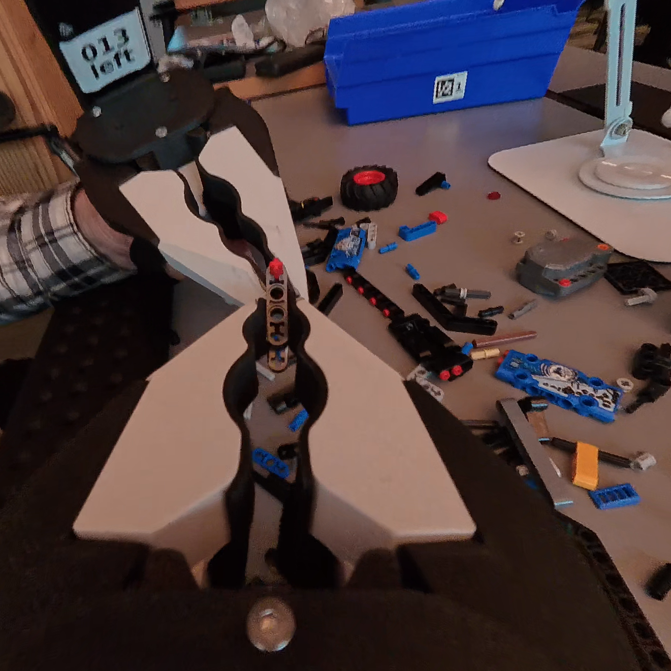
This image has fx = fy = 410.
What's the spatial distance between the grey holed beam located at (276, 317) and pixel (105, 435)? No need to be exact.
About 7 cm apart.

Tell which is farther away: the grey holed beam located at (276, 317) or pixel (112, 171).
Pixel (112, 171) is the more distant one.

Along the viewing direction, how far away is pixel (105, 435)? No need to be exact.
Roughly 7 cm.

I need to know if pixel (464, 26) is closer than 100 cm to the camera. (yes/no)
yes

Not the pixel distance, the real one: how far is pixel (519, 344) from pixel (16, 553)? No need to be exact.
Roughly 28 cm in a straight line.

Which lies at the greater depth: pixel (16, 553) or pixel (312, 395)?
Pixel (312, 395) is the more distant one.

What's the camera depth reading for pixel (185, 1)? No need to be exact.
Looks like 152 cm.

